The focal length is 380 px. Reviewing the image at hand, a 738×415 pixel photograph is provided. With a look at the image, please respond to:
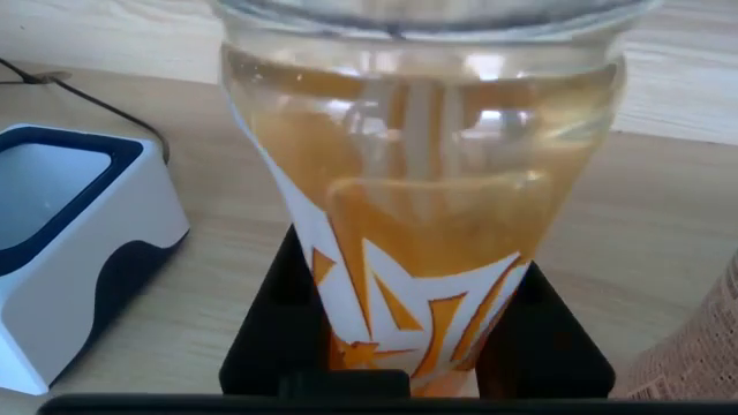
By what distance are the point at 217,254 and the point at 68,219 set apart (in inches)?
3.21

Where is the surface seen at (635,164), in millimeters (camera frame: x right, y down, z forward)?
(230, -40, 319)

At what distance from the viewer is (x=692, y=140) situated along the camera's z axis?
0.358 m

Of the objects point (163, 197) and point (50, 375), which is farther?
point (163, 197)

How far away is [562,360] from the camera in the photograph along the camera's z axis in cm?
6.8

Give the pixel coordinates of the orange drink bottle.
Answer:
[416, 173]

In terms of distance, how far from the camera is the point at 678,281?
0.221 meters

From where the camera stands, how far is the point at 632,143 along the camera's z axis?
1.135ft

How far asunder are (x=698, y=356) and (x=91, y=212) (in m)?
0.223

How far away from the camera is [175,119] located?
366 mm

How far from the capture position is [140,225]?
0.197 m

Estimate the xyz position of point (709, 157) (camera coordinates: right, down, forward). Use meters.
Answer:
(0.305, -0.048, 0.332)

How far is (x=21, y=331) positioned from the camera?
0.143 metres

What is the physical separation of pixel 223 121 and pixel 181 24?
5.28 inches

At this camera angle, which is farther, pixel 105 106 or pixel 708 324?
pixel 105 106

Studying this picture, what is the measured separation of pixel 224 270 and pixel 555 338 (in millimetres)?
191

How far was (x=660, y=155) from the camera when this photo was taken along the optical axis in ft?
1.087

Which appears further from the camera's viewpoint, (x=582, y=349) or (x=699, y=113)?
(x=699, y=113)
